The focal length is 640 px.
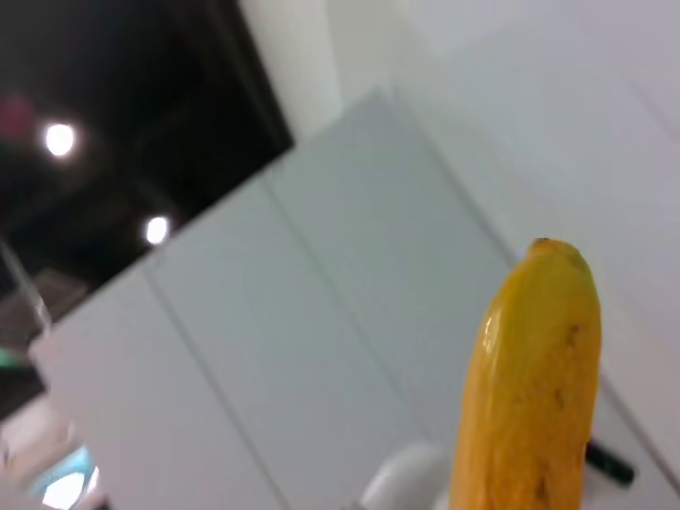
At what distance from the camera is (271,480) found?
154.2 centimetres

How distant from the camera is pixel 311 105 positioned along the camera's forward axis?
275.6 centimetres

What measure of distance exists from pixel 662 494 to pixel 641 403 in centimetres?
25.0

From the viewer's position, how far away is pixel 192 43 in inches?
175.04

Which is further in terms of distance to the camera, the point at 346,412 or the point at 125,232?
the point at 125,232

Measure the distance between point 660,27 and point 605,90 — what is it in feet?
0.447

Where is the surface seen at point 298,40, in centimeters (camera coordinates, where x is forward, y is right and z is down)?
(221.2, -16.8, -74.3)

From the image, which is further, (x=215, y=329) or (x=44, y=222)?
(x=44, y=222)

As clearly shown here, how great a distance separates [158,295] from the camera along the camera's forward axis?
1.674 meters

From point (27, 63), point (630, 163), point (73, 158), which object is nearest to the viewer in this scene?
point (630, 163)

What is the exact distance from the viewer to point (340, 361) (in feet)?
5.072

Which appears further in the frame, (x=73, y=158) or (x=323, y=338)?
(x=73, y=158)

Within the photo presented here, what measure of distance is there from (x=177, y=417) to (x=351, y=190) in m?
0.711

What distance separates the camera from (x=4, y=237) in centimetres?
525.7

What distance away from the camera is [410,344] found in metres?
1.515

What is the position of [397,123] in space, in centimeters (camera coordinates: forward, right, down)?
(159.4, 12.5, -33.3)

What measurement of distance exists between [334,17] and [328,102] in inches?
30.87

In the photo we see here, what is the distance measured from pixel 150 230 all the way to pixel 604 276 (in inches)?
174.23

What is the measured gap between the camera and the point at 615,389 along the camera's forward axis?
1356mm

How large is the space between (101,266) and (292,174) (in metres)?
3.983

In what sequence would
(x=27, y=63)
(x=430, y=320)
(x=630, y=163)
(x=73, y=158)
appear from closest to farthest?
(x=630, y=163), (x=430, y=320), (x=27, y=63), (x=73, y=158)

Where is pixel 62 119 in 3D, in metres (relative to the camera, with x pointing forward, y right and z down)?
(4.705, -2.065, -1.004)

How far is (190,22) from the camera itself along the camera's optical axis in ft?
13.927
